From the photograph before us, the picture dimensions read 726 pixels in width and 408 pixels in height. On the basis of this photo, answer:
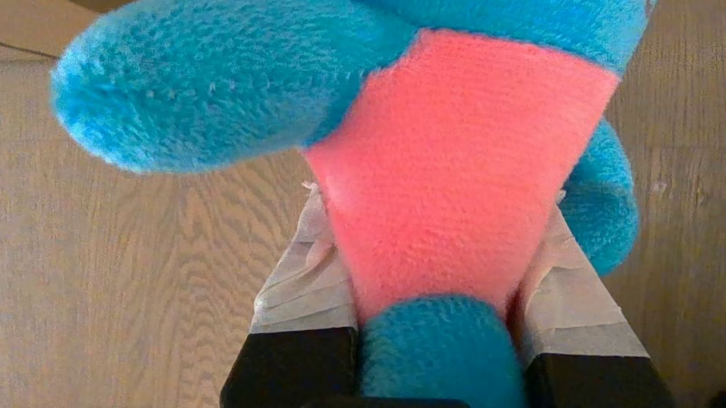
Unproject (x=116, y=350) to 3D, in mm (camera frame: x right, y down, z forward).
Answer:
(-291, 173, 605)

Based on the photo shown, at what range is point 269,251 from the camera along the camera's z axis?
0.571 meters

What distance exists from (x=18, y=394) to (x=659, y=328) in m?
0.751

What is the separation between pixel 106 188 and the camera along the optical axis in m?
0.581

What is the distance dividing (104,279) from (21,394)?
0.184 metres

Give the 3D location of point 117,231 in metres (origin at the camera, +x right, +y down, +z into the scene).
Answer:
(-0.283, 0.032, 0.586)

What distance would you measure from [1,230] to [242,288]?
29.5 centimetres

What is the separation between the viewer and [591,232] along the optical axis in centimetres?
12.2

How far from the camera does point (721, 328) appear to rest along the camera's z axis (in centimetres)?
53.6

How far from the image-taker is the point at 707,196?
20.53 inches

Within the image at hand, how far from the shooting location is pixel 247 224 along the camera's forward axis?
1.871ft

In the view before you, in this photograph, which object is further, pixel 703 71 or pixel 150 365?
pixel 150 365

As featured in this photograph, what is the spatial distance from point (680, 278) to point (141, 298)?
0.604 meters

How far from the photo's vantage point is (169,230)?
58.0 centimetres

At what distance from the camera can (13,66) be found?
573 millimetres

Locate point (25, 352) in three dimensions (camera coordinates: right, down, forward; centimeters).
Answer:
(-40.4, 17.8, 61.7)

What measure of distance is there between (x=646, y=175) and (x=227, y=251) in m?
0.466

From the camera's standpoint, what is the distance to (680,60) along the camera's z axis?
50.7 cm

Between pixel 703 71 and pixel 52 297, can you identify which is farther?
pixel 52 297

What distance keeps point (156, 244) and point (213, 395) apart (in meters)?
0.189
